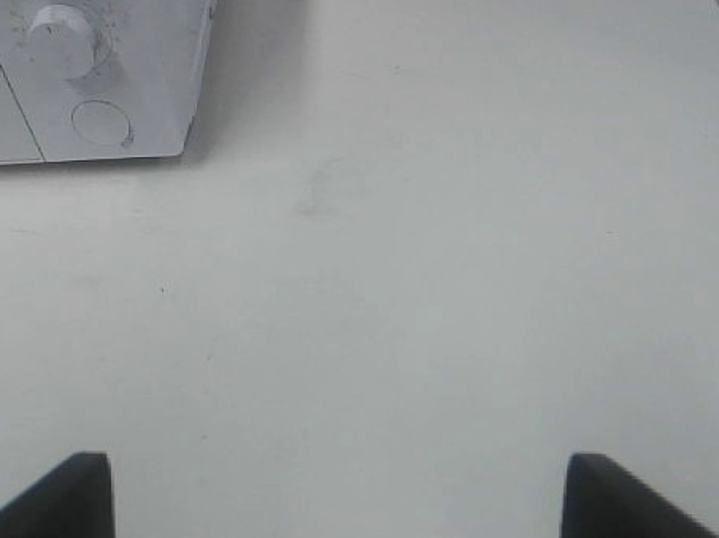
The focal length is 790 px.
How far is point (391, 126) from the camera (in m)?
0.549
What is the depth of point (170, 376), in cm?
42.4
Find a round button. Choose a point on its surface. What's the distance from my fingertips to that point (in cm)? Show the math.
Where the fingertips would meet: at (340, 506), depth ≈ 12.0 cm
Round button: at (100, 119), depth ≈ 49.6 cm
Ahead = object depth - fingertip depth = 49.6 - 12.0 = 37.6 cm
Right of the fingertips ≈ -14.9 cm
Down from the fingertips ≈ -14.4 cm
Distance = sqrt(ahead^2 + right^2 + down^2) = sqrt(37.6^2 + (-14.9)^2 + (-14.4)^2) = 42.9 cm
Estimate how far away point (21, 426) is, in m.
0.411
